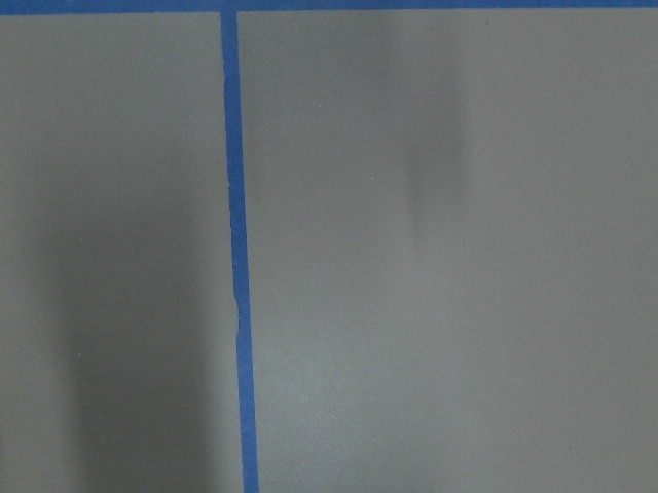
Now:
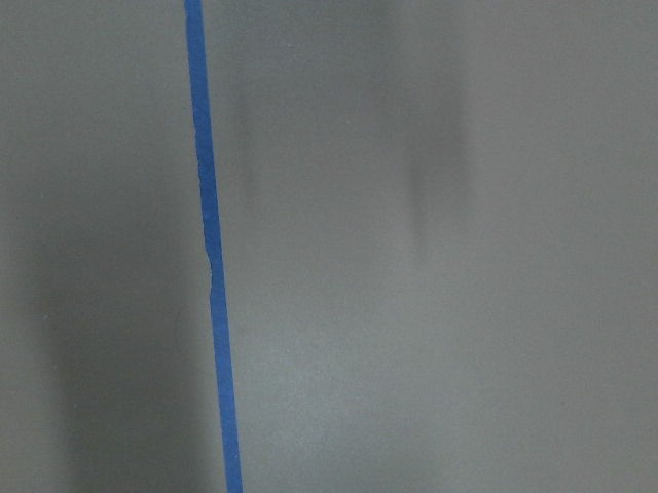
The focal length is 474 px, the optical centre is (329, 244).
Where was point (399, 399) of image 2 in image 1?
[413, 441]
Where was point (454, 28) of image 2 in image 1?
[475, 93]
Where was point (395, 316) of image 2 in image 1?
[411, 362]
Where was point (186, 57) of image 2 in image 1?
[223, 114]
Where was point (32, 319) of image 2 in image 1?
[66, 356]
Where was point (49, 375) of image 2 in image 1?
[80, 410]
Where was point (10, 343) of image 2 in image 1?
[44, 378]
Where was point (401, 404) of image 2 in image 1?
[415, 446]
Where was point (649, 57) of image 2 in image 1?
[657, 123]
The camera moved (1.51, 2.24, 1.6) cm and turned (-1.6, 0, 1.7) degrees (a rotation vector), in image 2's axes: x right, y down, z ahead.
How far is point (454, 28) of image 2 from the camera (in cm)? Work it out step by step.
Same point in image 1: (475, 93)
Lens distortion: small
Without the rotation = (475, 93) rotated by (1.6, 0, -1.7) degrees = (472, 74)
Parallax in y = 74 - 28 = 46 px
Pixels from centre = 74 - 244 = -170 px
Depth = (focal length * move down - pixels from centre * move ahead) / parallax = (474 * 2.24 - (-170) * 1.6) / 46 = (1061.76 - (-272)) / 46 = 1333.76 / 46 = 29.0 cm
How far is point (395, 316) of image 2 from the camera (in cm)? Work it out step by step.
Same point in image 1: (411, 362)
Lens distortion: small
Without the rotation = (411, 362) rotated by (1.6, 0, -1.7) degrees = (414, 346)
Parallax in y = 346 - 316 = 30 px
Pixels from centre = 346 - 244 = 102 px
Depth = (focal length * move down - pixels from centre * move ahead) / parallax = (474 * 2.24 - 102 * 1.6) / 30 = (1061.76 - 163.2) / 30 = 898.56 / 30 = 30.0 cm
